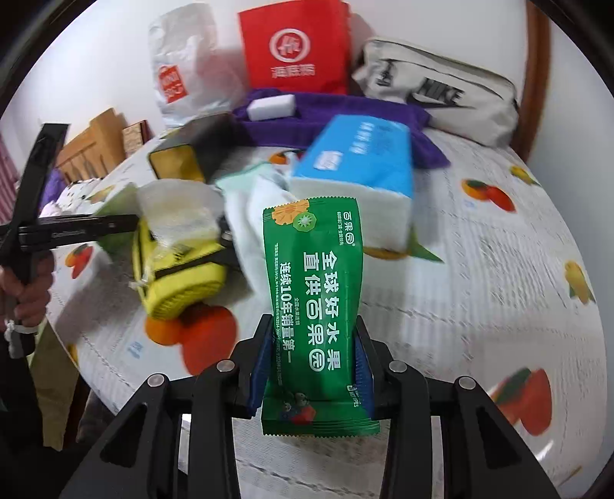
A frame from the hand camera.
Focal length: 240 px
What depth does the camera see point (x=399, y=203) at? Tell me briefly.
About 0.144 m.
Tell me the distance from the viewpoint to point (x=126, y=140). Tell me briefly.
Somewhere near 0.668 m.
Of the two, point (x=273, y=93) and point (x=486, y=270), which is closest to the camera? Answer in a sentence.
Point (x=486, y=270) is closest.
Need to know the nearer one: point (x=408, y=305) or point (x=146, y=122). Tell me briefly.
Closer: point (x=408, y=305)
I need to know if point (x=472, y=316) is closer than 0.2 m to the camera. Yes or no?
yes
